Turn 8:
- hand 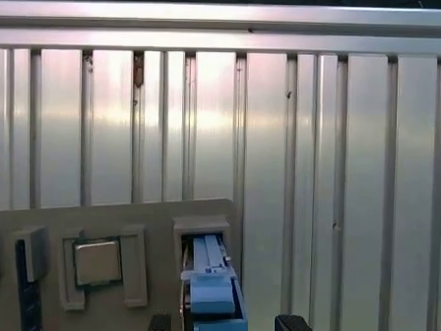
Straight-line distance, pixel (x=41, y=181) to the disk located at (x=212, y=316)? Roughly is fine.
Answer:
21 cm.
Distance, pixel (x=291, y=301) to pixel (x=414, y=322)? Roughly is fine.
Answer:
10 cm.
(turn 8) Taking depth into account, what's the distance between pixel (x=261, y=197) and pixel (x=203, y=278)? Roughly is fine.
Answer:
16 cm.
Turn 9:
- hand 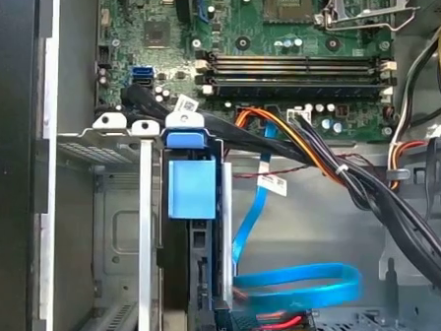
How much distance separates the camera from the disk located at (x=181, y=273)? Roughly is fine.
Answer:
18 cm.
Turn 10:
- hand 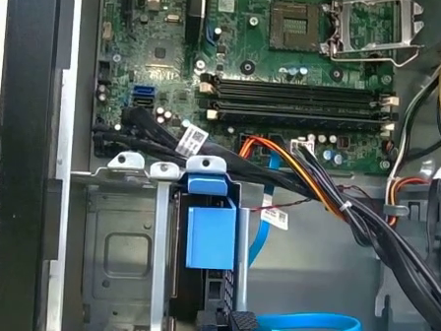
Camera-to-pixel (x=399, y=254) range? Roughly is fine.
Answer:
24 cm.
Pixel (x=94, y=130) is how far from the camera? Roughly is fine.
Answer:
28 cm.
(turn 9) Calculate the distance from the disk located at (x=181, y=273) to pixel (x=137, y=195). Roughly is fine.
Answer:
16 cm.
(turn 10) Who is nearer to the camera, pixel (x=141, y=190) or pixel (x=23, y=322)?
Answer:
Pixel (x=23, y=322).
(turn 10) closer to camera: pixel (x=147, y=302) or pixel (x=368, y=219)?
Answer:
Pixel (x=368, y=219).
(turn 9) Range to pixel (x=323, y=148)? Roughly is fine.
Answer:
27 cm.
